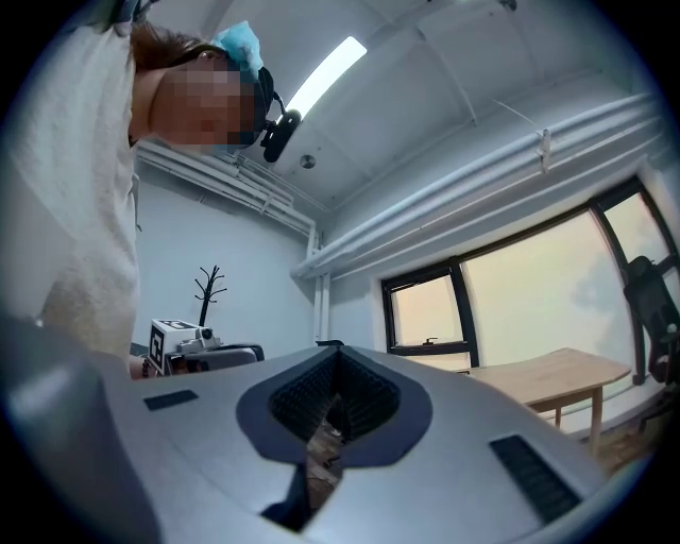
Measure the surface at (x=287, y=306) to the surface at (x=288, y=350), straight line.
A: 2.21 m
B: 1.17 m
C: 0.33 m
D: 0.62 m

D

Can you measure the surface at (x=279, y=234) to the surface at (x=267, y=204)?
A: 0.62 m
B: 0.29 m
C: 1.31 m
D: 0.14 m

A

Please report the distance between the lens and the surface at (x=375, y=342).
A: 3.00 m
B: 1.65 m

B

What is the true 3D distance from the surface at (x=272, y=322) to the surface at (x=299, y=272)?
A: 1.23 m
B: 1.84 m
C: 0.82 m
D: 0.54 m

C

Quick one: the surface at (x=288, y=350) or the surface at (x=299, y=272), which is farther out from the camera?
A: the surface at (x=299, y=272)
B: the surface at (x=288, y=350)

A

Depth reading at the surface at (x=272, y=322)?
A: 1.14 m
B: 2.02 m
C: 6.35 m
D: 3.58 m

B

